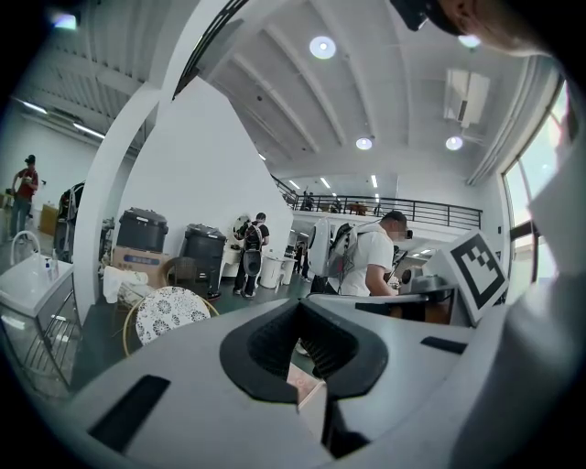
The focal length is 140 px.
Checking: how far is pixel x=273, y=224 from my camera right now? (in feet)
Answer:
12.0
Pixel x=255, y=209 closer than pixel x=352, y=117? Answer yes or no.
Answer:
Yes.
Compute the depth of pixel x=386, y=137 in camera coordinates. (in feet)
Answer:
14.6
